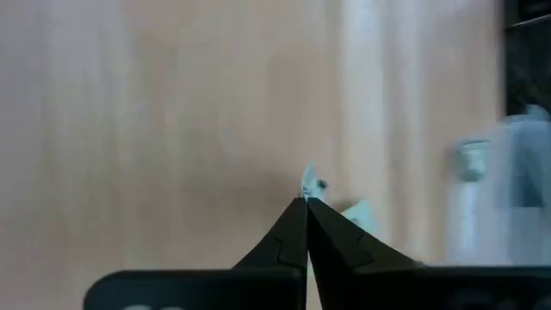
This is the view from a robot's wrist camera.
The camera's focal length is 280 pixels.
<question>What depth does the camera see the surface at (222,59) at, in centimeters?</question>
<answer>Estimated at 14 centimeters.</answer>
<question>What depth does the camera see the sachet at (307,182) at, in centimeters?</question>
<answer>Estimated at 17 centimeters.</answer>
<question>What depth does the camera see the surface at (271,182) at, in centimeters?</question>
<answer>Estimated at 15 centimeters.</answer>
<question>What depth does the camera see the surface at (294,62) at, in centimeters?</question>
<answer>Estimated at 16 centimeters.</answer>
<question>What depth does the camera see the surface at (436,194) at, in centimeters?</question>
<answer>Estimated at 24 centimeters.</answer>
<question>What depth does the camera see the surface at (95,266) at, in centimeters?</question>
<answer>Estimated at 11 centimeters.</answer>
